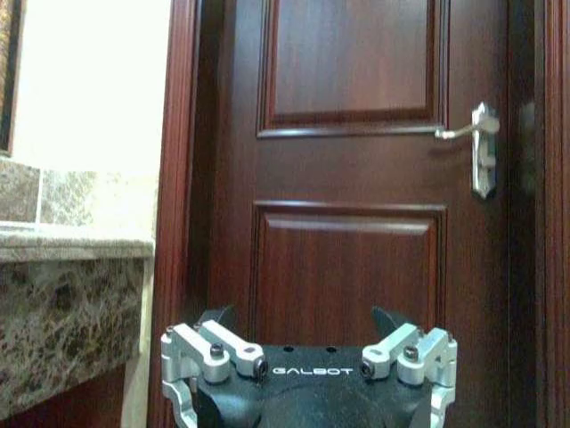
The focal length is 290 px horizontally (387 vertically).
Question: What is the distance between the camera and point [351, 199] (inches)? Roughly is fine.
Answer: Close to 27 in.

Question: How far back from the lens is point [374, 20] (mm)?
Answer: 700 mm from the camera.

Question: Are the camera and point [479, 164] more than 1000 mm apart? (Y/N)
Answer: N

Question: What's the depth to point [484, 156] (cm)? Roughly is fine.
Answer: About 60 cm from the camera.

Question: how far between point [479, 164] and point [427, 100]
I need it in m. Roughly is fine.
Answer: Roughly 0.15 m in a straight line.

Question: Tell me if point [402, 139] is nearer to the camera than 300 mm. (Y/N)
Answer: N

